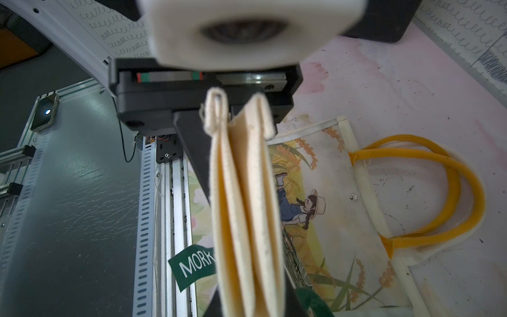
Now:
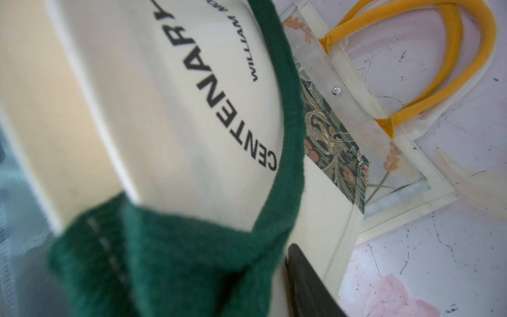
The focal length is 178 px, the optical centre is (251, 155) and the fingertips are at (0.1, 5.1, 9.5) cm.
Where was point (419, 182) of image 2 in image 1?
[406, 308]
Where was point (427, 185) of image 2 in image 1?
[411, 313]
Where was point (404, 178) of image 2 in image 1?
[394, 299]
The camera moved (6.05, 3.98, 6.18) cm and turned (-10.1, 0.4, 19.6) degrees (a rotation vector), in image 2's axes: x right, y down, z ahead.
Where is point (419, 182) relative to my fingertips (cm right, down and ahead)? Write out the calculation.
In image 1: (406, 308)
Lens distortion: small, but non-square pixels can throw off triangulation
Estimated depth ≈ 21.6 cm
Right of the camera ≈ 20.6 cm
Down from the camera ≈ 3.1 cm
Offset = (right, down, depth) - fingertips = (20.6, 3.1, 21.6) - (0.1, 5.1, 9.5) = (20.5, -2.0, 12.1) cm
Between the fingers? no
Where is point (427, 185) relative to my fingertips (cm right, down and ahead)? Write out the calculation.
In image 1: (411, 313)
Lens distortion: small, but non-square pixels can throw off triangulation
Estimated depth ≈ 21.4 cm
Right of the camera ≈ 21.3 cm
Down from the camera ≈ 3.4 cm
Offset = (right, down, depth) - fingertips = (21.3, 3.4, 21.4) - (0.1, 5.1, 9.5) = (21.2, -1.7, 11.9) cm
Between the fingers? no
